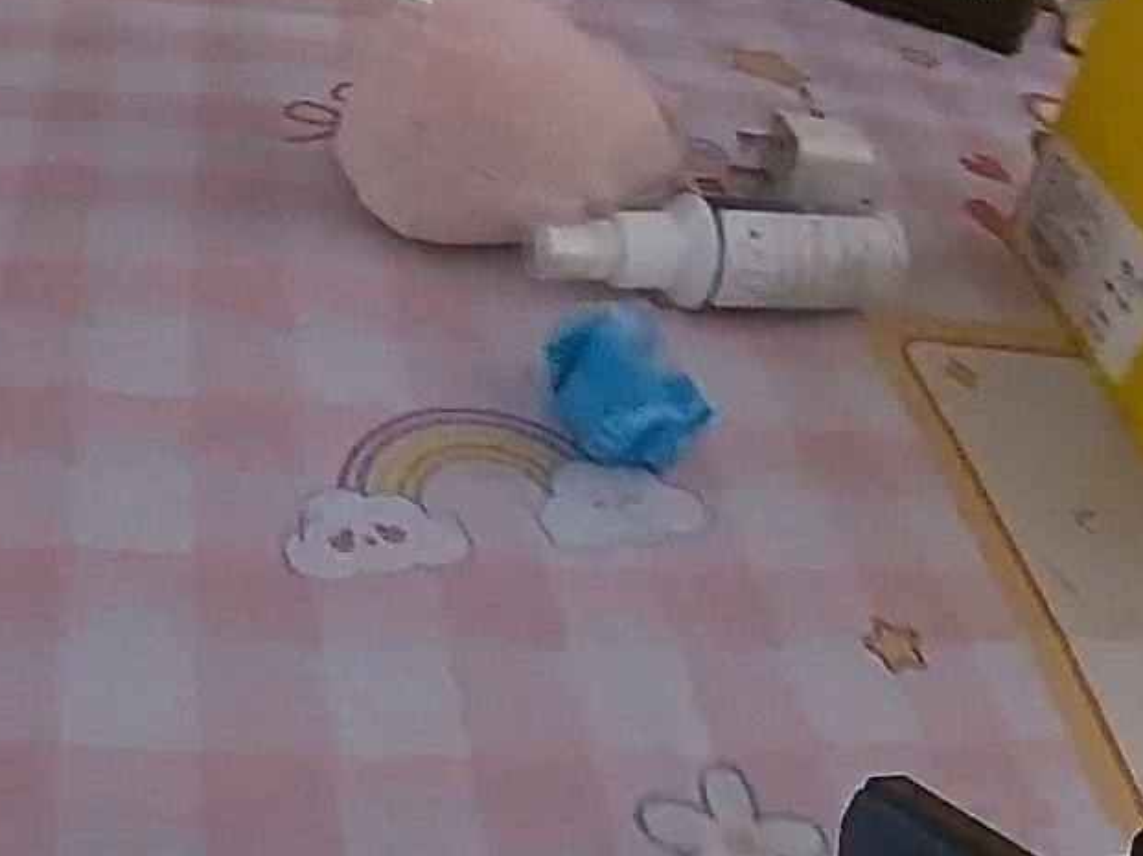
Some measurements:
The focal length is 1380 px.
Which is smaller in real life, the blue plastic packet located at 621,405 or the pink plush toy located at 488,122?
the blue plastic packet

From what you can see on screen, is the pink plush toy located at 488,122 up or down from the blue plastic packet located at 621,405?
up

